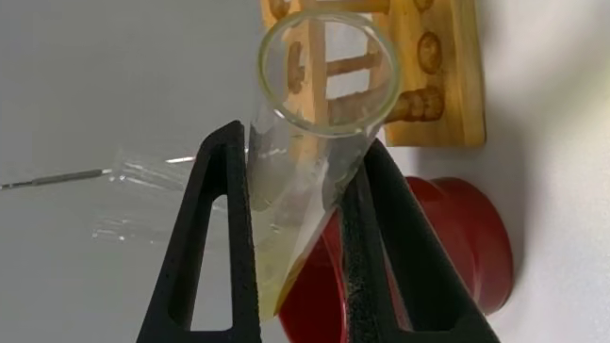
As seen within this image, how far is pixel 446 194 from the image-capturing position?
0.941 ft

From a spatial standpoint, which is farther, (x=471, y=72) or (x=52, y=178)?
(x=52, y=178)

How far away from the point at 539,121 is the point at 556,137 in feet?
0.03

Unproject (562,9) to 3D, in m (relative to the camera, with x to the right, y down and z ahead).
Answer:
(0.097, -0.062, 0.242)

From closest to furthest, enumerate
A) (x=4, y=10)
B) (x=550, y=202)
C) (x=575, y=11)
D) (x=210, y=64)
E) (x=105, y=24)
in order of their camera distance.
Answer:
(x=575, y=11) < (x=550, y=202) < (x=4, y=10) < (x=105, y=24) < (x=210, y=64)

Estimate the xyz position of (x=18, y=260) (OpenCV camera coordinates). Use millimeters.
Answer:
(-200, 62, 405)

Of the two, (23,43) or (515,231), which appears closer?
(515,231)

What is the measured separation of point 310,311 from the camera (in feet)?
1.00

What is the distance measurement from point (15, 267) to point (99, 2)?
0.643 feet

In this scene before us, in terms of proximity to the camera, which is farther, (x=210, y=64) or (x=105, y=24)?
(x=210, y=64)

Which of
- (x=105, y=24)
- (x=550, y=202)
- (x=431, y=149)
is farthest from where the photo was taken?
(x=105, y=24)

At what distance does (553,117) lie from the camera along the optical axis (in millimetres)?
253

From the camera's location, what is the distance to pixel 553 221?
26.2 centimetres

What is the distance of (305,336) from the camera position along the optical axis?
29.7 cm

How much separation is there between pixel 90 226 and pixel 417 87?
25.4cm

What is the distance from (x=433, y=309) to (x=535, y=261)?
202mm

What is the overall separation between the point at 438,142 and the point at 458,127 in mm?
16

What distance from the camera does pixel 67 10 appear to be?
40.9 centimetres

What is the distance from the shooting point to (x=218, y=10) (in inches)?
17.95

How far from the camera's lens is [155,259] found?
1.464ft

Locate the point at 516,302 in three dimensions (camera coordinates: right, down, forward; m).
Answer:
(0.095, 0.060, 0.290)

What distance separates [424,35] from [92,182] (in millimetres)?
255

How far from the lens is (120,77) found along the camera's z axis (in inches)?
16.82
